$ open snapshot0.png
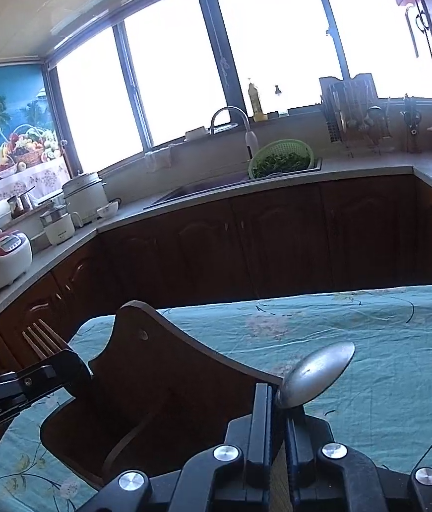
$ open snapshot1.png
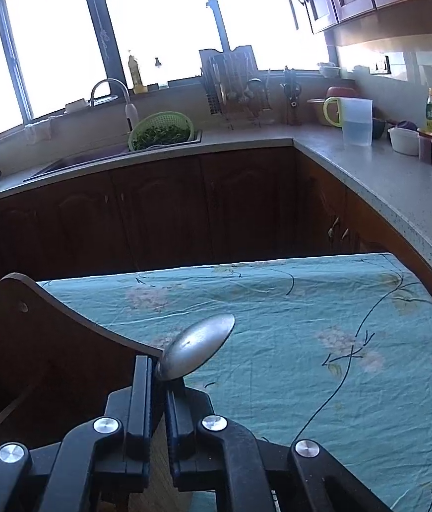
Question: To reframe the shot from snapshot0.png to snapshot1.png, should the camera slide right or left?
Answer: right

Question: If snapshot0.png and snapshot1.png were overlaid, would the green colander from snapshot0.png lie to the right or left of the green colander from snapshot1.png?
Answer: right

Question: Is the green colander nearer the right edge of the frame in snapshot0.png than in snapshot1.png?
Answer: yes

